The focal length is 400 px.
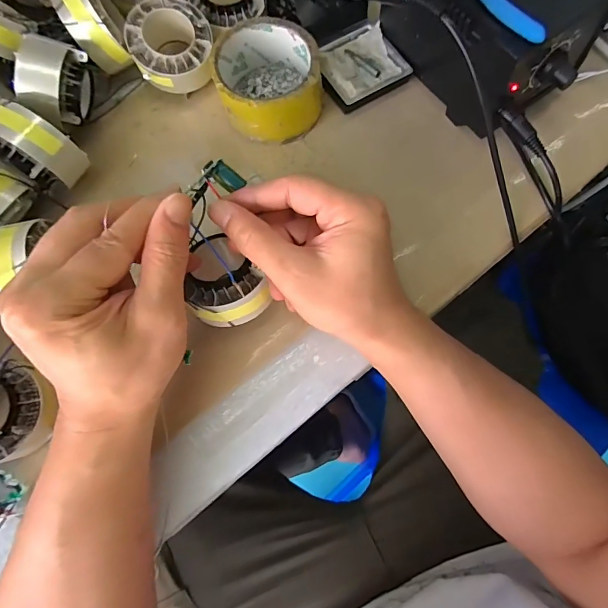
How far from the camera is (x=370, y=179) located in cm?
32.8

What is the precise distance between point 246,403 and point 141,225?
5.78 inches

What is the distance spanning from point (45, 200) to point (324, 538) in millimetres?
412

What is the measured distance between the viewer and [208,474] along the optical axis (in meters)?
0.295

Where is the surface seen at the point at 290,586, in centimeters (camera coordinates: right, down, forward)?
(-1.0, 28.4, 41.9)

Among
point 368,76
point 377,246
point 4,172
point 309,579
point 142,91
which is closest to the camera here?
point 377,246

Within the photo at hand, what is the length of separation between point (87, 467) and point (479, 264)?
0.954 feet

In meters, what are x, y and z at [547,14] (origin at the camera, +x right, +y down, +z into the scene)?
(0.169, -0.201, 0.251)

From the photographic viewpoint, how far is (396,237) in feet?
1.077

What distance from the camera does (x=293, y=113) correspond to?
0.319m

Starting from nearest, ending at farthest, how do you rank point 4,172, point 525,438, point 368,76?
point 525,438
point 4,172
point 368,76

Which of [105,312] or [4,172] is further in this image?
[4,172]

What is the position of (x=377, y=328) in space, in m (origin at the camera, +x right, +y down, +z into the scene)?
(0.046, 0.014, 0.240)

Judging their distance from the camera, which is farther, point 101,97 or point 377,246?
point 101,97

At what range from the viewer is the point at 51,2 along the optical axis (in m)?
0.322

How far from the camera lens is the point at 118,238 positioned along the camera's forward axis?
0.697 ft

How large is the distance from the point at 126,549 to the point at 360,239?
0.216 m

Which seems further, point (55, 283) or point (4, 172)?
point (4, 172)

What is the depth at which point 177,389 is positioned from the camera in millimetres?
302

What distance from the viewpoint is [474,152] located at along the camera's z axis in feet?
1.002

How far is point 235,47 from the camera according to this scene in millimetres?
335

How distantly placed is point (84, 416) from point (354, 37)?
358mm

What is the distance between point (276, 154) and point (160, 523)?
0.291 metres
